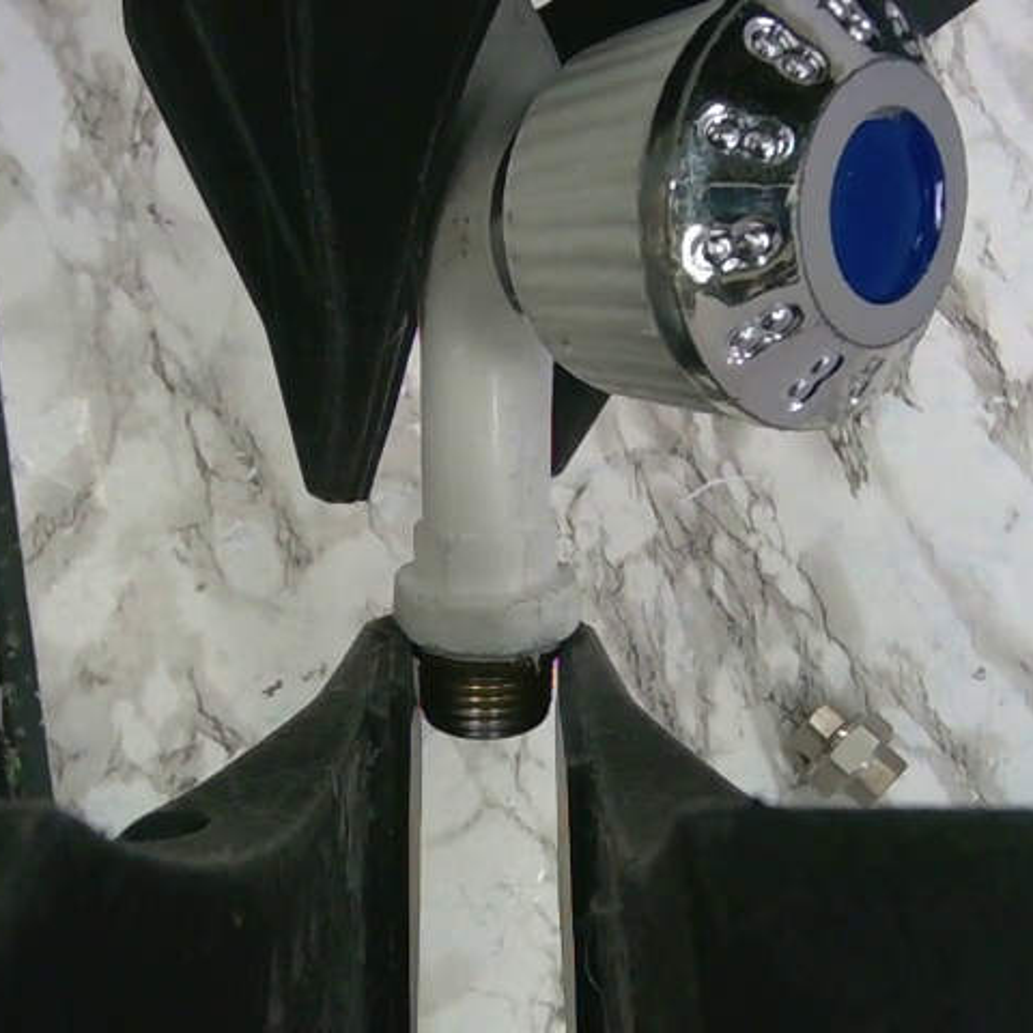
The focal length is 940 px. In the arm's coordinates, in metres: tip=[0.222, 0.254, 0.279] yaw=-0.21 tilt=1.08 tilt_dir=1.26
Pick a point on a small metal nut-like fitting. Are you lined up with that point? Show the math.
Small metal nut-like fitting: pixel (846, 762)
Going straight down, the gripper lands at: (417, 683)
Gap right in the picture ≈ 0.177 m
Gap up in the picture ≈ -0.035 m
Picture right, in the arm's axes = (cos(yaw), sin(yaw)) = (cos(-0.21), sin(-0.21)) = (0.978, -0.208)
Picture up, in the arm's axes = (-sin(yaw), cos(yaw)) = (0.208, 0.978)
Move = gap right · picture right + gap up · picture up = 0.177 · (0.978, -0.208) + (-0.035) · (0.208, 0.978) = (0.166, -0.071) m
New position = tip + move = (0.222, 0.254) + (0.166, -0.071) = (0.388, 0.183) m
Length of the move = √(0.166² + (-0.071)²) = 0.181 m
Lined up (within 0.02 m)? 0.181 ≥ 0.02, so no
